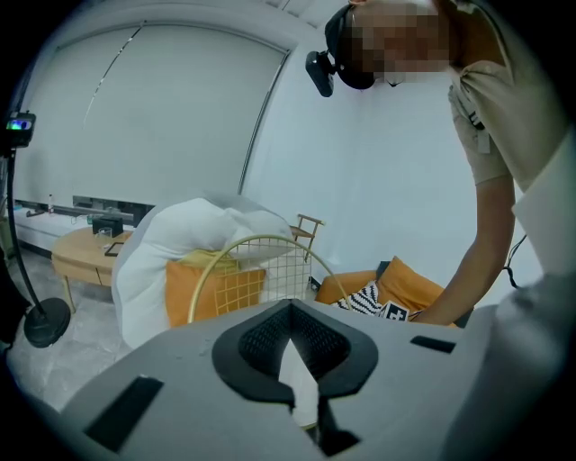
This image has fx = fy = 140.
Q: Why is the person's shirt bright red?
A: The shirt isn't bright red; it is a light beige color.
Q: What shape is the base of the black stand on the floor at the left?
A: The base of the stand is round, like a thick disc.
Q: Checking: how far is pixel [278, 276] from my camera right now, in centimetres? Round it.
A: 65
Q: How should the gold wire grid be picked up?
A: Grip it gently by its curved outer rim so the thin wires don't bend.
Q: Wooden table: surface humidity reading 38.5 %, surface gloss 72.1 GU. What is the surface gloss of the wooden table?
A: The surface gloss of the wooden table is 72.1 GU.
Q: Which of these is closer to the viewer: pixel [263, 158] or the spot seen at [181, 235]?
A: spot seen at [181, 235]
